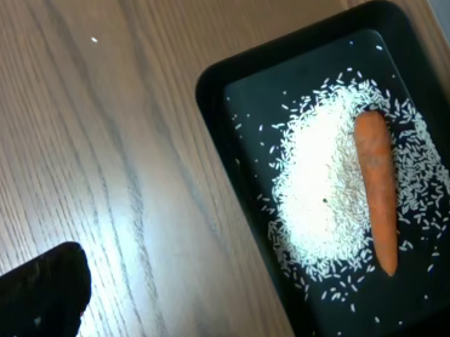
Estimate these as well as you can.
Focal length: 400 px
Looking at the gripper, is the carrot at <372, 136> off to its left or its right? right
Advance the TCP 400 millimetres along its approach direction: would it remain short of the black tray at <273, 73>? True or false? false
How far past the fingertips, in the pointing direction, is the carrot at <372, 136> (millimetres)? 217
